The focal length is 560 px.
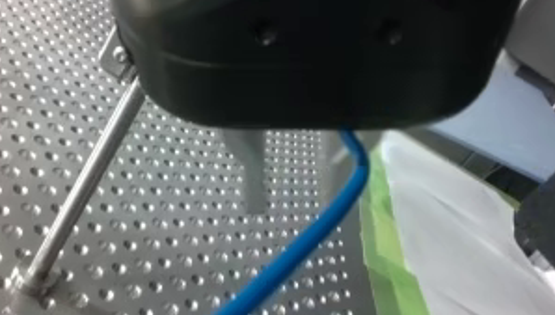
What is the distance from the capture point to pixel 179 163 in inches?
15.18

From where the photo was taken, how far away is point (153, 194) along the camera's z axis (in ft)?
1.104

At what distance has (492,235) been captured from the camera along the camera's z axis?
74.9cm

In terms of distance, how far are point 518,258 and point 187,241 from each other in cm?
56.8

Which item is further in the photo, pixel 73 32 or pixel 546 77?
pixel 546 77

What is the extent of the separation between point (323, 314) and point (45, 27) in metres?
0.307

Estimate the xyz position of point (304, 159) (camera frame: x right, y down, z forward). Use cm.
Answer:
(2.5, 0.2, 52.5)

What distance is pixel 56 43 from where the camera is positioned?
17.02 inches

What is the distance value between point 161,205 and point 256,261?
0.217 feet

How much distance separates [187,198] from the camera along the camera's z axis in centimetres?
35.5

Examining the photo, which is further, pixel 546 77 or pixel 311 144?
pixel 546 77

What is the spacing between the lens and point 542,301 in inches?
25.52

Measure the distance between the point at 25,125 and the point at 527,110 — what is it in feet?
3.558

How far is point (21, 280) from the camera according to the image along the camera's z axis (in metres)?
0.228

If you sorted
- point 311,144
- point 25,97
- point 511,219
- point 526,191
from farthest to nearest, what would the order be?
point 526,191
point 511,219
point 311,144
point 25,97

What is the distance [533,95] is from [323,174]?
94.0cm

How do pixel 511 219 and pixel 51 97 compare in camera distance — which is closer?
pixel 51 97

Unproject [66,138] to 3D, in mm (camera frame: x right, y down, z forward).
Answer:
(-126, -11, 333)

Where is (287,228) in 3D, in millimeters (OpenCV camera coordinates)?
(7, 50, 398)

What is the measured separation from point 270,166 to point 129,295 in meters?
0.222

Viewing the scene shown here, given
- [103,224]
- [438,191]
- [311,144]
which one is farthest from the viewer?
[438,191]

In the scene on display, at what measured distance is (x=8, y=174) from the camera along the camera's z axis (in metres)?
0.283

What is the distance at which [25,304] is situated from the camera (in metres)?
0.223
